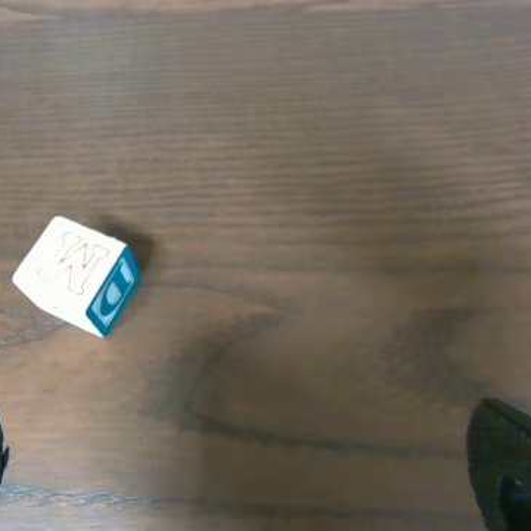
[request] How much reach is still needed along the approach axis to get level with the blue-sided block at pixel x=77, y=276 in cm?
[reply] 7.5
[request] Does the blue-sided block at pixel x=77, y=276 sit on the left-hand side of the gripper in this picture?
[reply] yes
